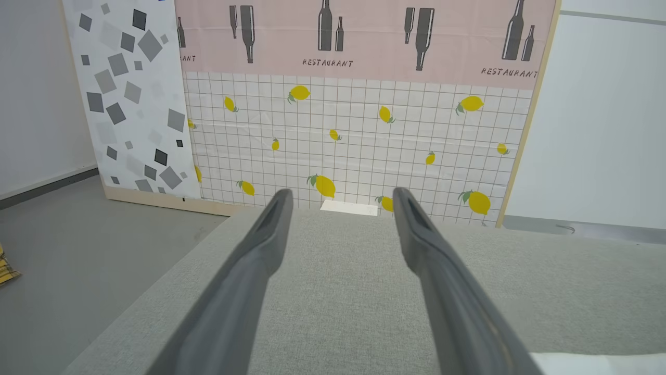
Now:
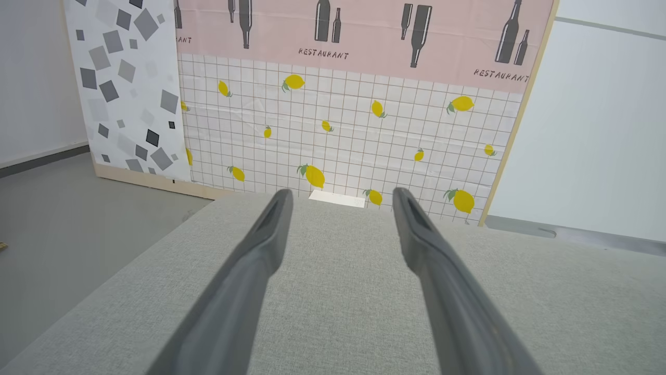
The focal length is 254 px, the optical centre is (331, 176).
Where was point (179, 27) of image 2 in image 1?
[183, 46]
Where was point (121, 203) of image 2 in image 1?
[132, 224]
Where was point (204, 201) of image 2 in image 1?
[216, 218]
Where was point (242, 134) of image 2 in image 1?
[250, 148]
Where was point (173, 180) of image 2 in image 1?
[182, 198]
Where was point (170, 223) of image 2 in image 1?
[183, 241]
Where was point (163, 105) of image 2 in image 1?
[170, 124]
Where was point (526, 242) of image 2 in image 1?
[556, 243]
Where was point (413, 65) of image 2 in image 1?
[419, 68]
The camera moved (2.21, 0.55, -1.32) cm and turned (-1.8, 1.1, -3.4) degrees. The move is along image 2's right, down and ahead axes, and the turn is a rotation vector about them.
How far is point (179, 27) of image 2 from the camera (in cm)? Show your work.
In image 1: (183, 46)
Lens distortion: small
With the camera's turn undone = (183, 46) rotated by (1.8, -1.1, 3.4) degrees = (182, 25)
Parallax in x = 182 - 179 = 3 px, too small to triangulate
Estimated depth ~ 91.2 cm
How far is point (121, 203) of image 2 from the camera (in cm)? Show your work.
In image 1: (132, 224)
Lens distortion: small
With the camera's turn undone = (132, 224) rotated by (1.8, -1.1, 3.4) degrees = (123, 204)
Parallax in x = 123 - 121 = 2 px, too small to triangulate
Estimated depth ~ 112.5 cm
